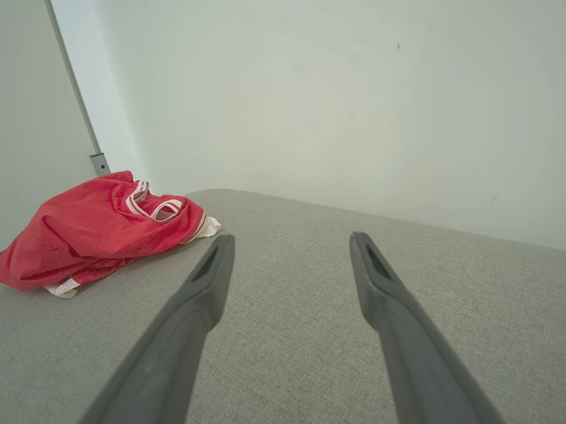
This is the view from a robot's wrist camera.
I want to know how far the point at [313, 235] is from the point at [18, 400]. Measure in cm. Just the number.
32.9
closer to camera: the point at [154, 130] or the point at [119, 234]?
point at [119, 234]
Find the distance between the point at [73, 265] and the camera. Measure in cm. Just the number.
34.6
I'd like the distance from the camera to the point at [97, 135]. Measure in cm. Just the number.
107.6
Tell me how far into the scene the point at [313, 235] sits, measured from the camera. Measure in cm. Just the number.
38.0
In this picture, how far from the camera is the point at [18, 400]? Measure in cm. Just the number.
23.8
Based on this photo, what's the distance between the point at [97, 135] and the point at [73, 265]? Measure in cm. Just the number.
89.9
